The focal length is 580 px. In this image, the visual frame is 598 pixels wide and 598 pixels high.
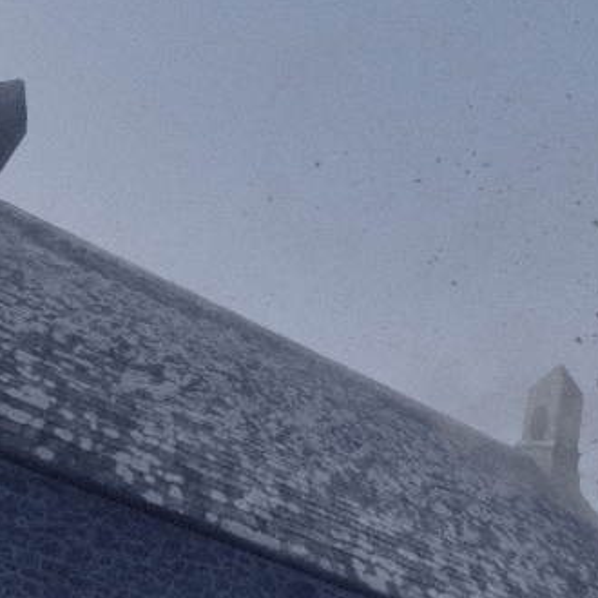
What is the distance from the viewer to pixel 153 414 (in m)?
12.3

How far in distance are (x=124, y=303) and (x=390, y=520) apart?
8.85 meters

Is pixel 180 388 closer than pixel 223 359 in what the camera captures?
Yes

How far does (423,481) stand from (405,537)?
288 centimetres

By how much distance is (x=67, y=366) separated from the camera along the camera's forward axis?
1207cm

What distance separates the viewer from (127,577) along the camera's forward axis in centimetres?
994

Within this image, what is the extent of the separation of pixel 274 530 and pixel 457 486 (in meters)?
7.68

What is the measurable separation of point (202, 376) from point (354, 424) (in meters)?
4.90

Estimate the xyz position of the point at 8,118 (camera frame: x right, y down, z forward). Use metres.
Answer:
(-9.00, -5.55, 17.34)

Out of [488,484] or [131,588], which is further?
[488,484]

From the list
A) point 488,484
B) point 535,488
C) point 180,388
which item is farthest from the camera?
point 535,488

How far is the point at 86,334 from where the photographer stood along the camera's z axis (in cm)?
1352

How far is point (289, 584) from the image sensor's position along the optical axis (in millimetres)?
11074

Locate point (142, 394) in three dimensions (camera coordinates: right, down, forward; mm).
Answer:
(-3462, 2089, 12662)

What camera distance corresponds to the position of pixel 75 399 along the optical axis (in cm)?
1132

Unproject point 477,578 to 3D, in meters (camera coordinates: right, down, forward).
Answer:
(4.10, 6.48, 13.85)

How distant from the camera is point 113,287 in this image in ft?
53.8

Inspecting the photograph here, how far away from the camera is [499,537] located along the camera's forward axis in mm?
16016

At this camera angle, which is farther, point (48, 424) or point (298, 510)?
point (298, 510)

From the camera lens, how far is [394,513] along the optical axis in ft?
46.5

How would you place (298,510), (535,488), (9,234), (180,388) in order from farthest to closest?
(535,488) → (9,234) → (180,388) → (298,510)

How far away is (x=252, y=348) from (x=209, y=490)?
6.81m

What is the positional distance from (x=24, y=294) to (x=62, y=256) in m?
3.02
